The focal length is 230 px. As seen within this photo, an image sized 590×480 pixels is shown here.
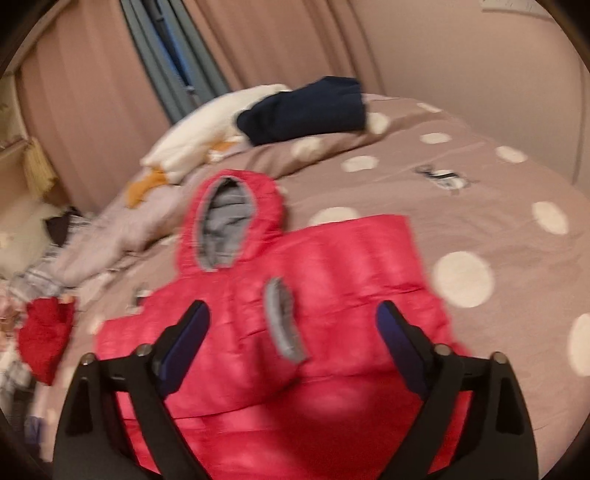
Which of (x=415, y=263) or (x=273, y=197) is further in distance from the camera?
(x=273, y=197)

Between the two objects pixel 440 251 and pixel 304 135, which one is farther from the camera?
pixel 304 135

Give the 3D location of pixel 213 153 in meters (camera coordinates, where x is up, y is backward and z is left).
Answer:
(0.218, -0.493, 0.197)

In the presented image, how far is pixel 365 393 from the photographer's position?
0.443ft

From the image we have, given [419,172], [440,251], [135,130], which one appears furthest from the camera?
[135,130]

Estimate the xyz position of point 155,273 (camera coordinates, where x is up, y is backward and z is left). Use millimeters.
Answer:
(-66, -409, 294)

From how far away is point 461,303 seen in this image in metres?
0.167

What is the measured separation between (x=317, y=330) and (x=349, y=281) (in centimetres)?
5.3

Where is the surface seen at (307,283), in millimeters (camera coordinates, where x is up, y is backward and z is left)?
(-38, -208, -12)

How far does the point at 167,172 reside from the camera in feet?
1.928

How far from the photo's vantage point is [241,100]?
0.590m

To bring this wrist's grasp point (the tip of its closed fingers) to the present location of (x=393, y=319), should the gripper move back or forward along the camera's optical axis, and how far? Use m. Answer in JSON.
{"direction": "back", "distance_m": 0.038}

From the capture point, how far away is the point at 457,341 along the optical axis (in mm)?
145

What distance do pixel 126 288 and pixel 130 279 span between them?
0.099ft

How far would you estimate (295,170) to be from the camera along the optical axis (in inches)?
18.58

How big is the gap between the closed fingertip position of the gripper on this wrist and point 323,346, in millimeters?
66

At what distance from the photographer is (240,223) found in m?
0.373

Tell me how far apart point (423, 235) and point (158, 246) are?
54.2 cm

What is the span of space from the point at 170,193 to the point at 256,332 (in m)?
0.472

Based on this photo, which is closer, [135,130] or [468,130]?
[468,130]

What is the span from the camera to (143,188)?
2.016ft

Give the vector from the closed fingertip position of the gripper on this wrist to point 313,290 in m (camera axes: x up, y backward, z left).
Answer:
(-0.007, -0.073, -0.016)

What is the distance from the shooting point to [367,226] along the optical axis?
0.219 meters

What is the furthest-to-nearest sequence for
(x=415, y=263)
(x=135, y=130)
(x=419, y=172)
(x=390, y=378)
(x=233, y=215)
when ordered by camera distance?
(x=135, y=130) → (x=233, y=215) → (x=419, y=172) → (x=415, y=263) → (x=390, y=378)

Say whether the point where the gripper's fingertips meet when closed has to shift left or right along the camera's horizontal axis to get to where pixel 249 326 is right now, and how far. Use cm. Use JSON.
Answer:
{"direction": "left", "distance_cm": 3.8}

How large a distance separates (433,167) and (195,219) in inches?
17.17

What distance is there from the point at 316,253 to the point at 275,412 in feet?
0.511
